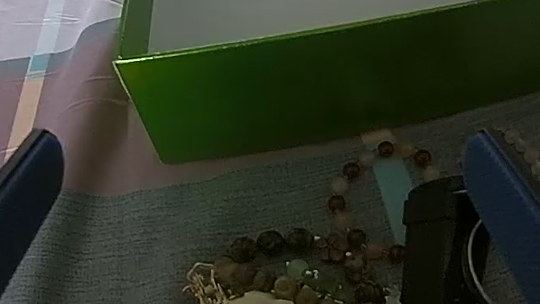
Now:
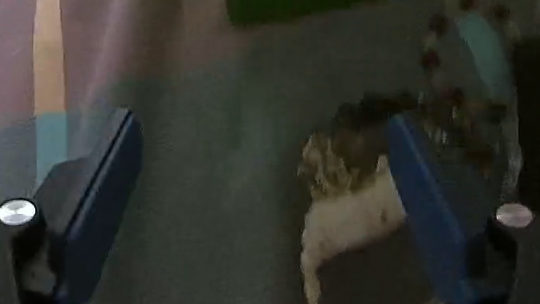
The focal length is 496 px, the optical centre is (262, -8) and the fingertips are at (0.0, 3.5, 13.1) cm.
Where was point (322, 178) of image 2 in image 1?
[200, 298]
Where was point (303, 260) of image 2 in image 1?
out of view
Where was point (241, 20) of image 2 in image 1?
[166, 156]
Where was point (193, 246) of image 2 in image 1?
out of view
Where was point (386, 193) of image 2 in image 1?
out of view
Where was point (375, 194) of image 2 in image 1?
out of view
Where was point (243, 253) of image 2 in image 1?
out of view
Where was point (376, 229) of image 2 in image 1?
out of view
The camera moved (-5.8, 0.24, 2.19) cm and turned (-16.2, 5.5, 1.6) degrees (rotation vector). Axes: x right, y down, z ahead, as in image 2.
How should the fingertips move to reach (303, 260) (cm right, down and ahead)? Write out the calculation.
Same point in image 1: out of view, so can't triangulate
Depth by eye ≈ 13.6 cm
Right of the camera ≈ 1.3 cm
Down from the camera ≈ 8.3 cm
From the fingertips = (right, down, depth) - fingertips = (1.3, 8.3, 13.6) - (0.0, 3.5, 13.1) = (1.3, 4.8, 0.5) cm
Between the fingers? no
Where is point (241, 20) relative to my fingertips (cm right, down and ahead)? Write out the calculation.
Same point in image 1: (166, 156)
Lens distortion: small
With the camera's turn undone = (166, 156) rotated by (16.2, -5.5, -1.6) degrees = (124, 15)
Parallax in x = 124 - 241 = -117 px
Pixels from centre = 124 - 262 = -138 px
Depth = (focal length * move right - pixels from centre * move ahead) / parallax = (496 * (-5.8) - (-138) * 2.19) / (-117) = (-2876.8 - (-302.22)) / (-117) = -2574.58 / (-117) = 22.0 cm
Right of the camera = (x - centre x) * depth / focal length = (241 - 262) * 22.0 / 496 = -0.9 cm
Down from the camera = (y - centre y) * depth / focal length = (20 - (-8)) * 22.0 / 496 = 1.2 cm
From the fingertips = (right, down, depth) - fingertips = (-0.9, 1.2, 22.0) - (0.0, 3.5, 13.1) = (-0.9, -2.3, 8.9) cm
Between the fingers? no
